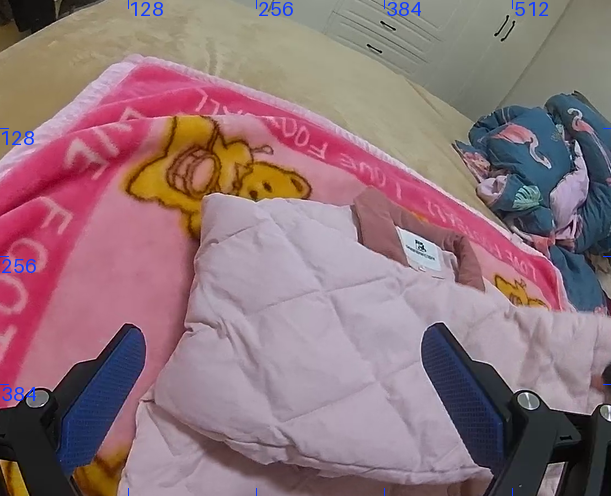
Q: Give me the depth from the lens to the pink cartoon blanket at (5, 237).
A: I'd say 0.205 meters.
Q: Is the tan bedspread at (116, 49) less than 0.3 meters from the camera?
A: no
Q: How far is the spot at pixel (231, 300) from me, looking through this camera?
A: It's roughly 0.231 meters from the lens.
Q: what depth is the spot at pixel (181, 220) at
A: 0.321 meters.
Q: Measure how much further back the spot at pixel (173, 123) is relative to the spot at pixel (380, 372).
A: 0.129 meters behind.
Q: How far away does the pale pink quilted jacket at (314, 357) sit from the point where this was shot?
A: Close to 0.220 meters.
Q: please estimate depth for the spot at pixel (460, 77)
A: 2.253 meters or so.
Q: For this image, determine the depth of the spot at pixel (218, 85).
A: 0.515 meters from the camera.
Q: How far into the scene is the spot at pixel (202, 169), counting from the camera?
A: Somewhere near 0.379 meters.
